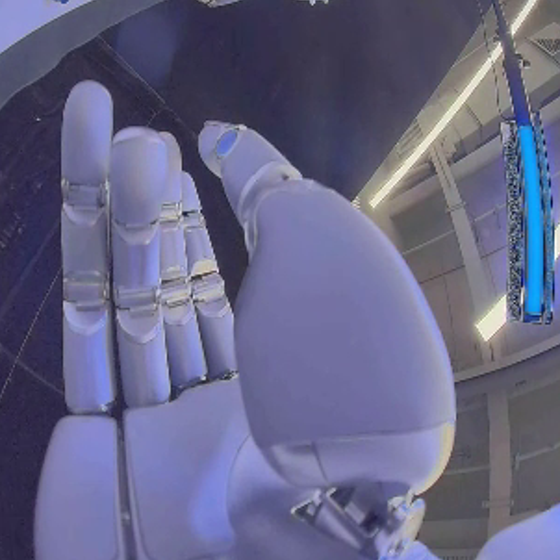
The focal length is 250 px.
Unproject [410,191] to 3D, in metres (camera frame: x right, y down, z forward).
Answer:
(1.516, -0.752, 2.583)

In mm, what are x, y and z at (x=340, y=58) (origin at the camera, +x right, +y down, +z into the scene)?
(231, -613, 722)

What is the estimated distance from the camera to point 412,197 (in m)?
2.58

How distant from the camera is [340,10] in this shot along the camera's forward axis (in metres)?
0.61

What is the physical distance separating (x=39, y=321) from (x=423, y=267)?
2979 millimetres

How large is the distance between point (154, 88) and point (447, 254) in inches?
107.58

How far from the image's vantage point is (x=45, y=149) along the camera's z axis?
1.491 ft

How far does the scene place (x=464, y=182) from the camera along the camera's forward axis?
2.22 metres

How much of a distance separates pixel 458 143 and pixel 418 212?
93.5 cm

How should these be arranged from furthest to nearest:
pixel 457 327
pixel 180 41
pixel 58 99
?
1. pixel 457 327
2. pixel 180 41
3. pixel 58 99

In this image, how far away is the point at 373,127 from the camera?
36.64 inches

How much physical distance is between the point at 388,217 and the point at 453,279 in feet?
3.14

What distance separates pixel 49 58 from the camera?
16.2 centimetres

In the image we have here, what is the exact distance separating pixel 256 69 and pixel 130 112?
46.5 cm

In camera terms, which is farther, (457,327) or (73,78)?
(457,327)

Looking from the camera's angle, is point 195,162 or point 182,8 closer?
point 182,8

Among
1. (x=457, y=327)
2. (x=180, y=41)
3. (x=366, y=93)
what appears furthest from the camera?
(x=457, y=327)

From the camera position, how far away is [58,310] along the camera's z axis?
0.50 metres

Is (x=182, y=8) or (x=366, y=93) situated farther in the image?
(x=366, y=93)

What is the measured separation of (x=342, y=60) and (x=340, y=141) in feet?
0.93

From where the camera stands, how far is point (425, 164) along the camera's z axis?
8.259 feet

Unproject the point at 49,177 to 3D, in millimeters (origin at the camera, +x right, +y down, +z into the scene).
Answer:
(-635, -203, 472)

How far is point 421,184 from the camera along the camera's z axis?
246.6 cm
